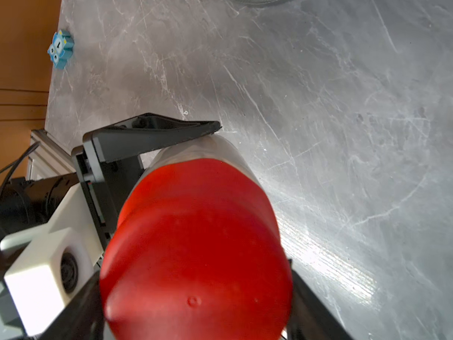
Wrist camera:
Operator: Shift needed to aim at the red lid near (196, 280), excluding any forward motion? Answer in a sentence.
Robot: Shift it 0.000m to the left and 0.019m up.
